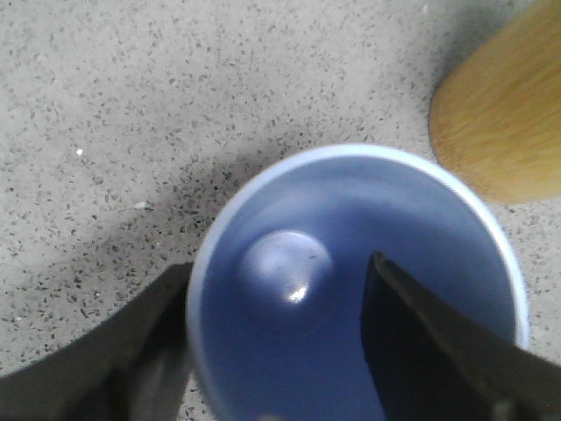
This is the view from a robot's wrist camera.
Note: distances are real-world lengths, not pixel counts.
Distance (the spot at pixel (507, 190), the spot at pixel (245, 299)) ... 4.9 in
the spot at pixel (327, 310) camera depth ... 7.0 in
the spot at pixel (515, 352) camera depth ... 2.9 in
the spot at pixel (296, 408) / the spot at pixel (293, 160) distance ... 2.8 in
viewer distance to the spot at pixel (507, 190) ... 7.6 in
deeper of the spot at pixel (290, 252) and the spot at pixel (296, 408) ... the spot at pixel (290, 252)
the spot at pixel (245, 299) distance to camera ... 6.9 in
depth reading for the spot at pixel (293, 160) ... 3.9 in
